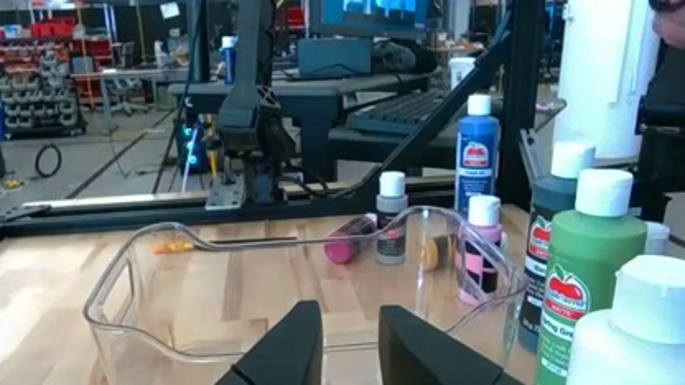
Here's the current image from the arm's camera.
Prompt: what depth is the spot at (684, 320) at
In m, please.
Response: 0.187 m

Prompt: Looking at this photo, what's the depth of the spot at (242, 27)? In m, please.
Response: 0.653 m

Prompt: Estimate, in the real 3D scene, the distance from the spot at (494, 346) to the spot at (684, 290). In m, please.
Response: 0.176 m

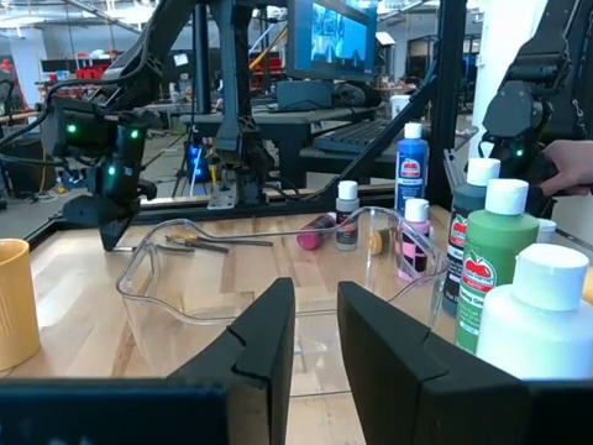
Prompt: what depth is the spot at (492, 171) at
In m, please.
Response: 0.380 m

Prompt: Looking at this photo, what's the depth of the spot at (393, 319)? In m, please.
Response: 0.080 m

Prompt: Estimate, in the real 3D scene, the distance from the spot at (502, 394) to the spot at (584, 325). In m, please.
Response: 0.183 m

